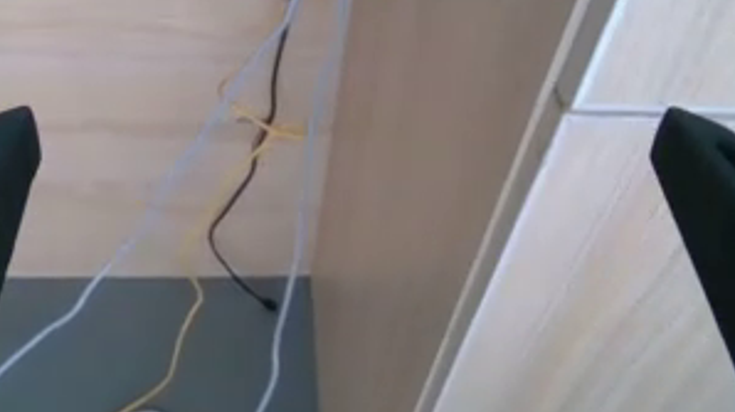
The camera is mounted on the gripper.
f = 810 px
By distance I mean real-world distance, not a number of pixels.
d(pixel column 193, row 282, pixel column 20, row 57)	16.6 inches
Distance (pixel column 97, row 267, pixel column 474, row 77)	32.2 inches
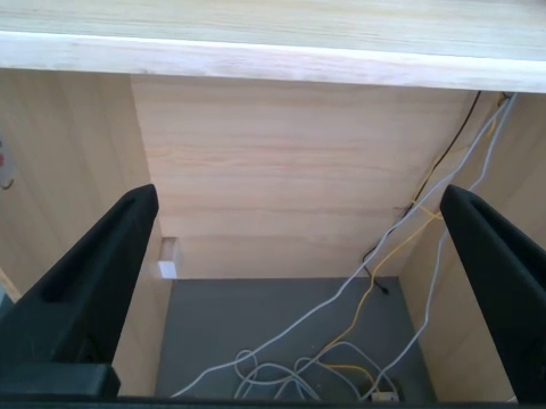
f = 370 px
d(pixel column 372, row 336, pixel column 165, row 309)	22.8 inches
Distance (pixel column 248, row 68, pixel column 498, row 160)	28.2 inches
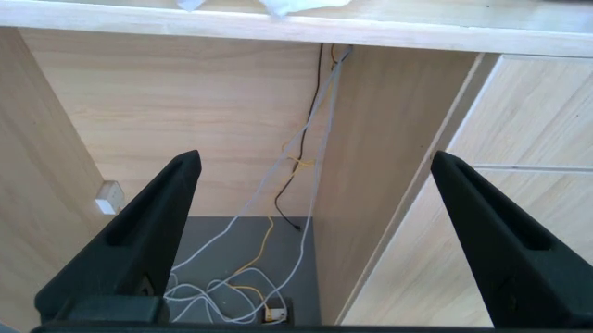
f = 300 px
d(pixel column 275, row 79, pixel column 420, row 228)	19.7 inches
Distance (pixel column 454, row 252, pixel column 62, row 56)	35.3 inches
